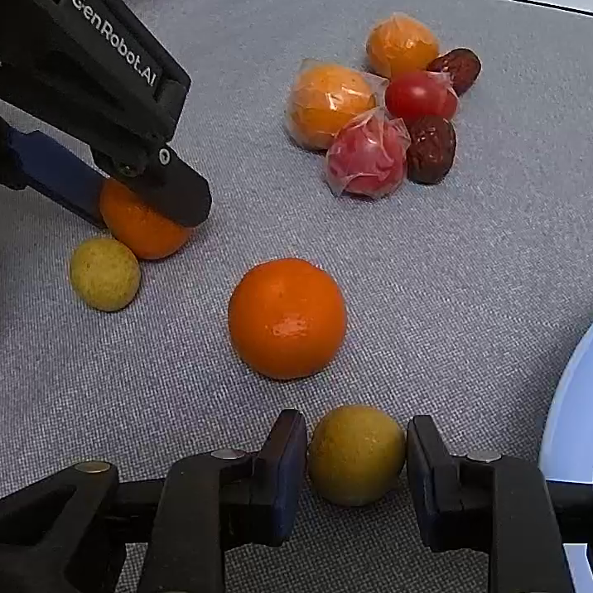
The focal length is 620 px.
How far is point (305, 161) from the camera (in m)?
0.27
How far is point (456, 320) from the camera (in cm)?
21.0
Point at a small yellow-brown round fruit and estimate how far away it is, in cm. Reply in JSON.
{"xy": [356, 450], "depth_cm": 13.1}
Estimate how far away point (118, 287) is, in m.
0.21
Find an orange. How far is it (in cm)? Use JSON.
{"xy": [287, 308], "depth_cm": 18.4}
